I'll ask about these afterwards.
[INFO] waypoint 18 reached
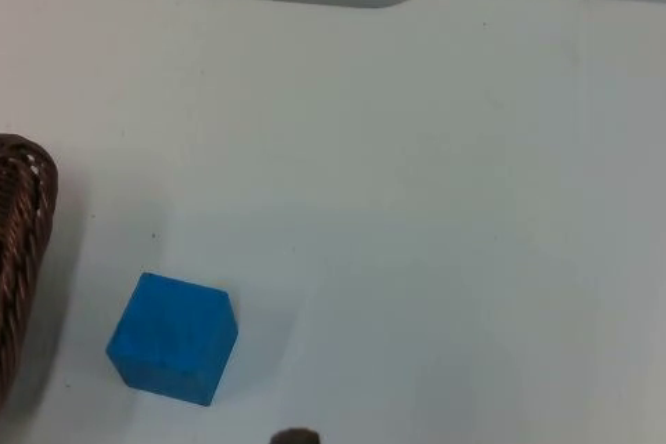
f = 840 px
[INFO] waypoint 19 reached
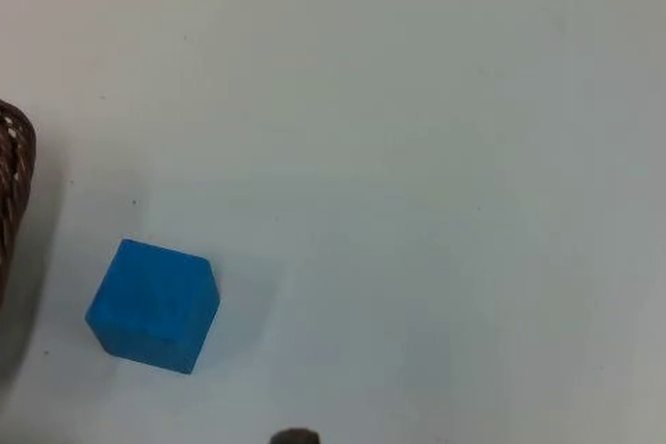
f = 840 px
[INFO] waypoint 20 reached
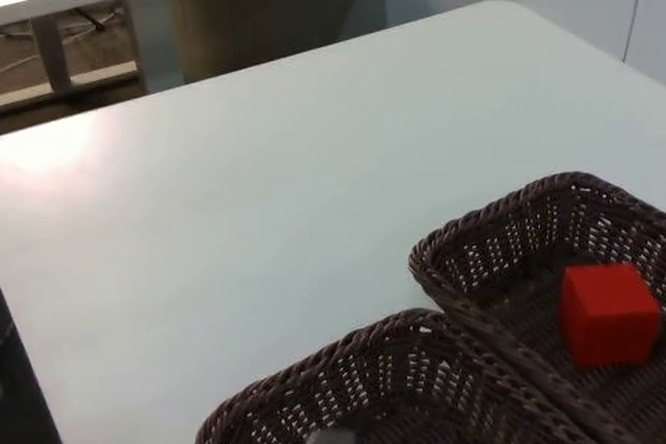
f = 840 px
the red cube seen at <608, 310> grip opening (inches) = 2.8
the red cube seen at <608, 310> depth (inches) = 21.6
